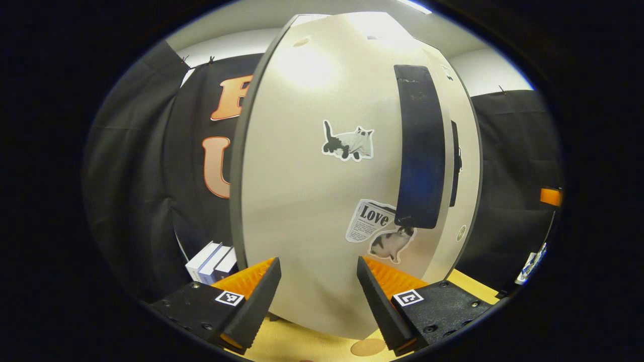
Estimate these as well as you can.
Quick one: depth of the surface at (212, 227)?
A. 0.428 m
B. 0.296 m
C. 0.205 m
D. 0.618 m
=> D
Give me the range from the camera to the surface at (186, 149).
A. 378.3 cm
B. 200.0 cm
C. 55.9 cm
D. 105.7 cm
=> C
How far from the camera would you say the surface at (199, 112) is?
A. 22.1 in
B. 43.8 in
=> A
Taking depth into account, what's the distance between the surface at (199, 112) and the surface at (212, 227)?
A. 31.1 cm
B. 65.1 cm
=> B
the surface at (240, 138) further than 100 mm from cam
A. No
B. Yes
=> B
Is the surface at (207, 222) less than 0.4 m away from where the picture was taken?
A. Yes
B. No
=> B
